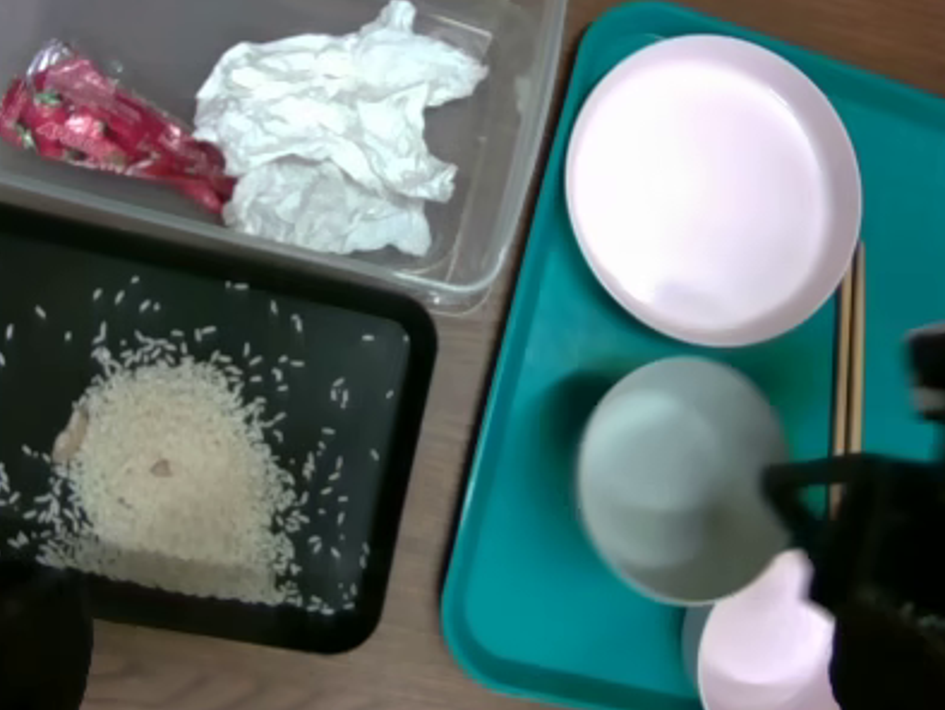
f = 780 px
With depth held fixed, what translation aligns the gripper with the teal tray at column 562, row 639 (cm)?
5.6 centimetres to the right, 28.1 centimetres down
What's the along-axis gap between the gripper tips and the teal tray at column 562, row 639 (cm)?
~25.7 centimetres
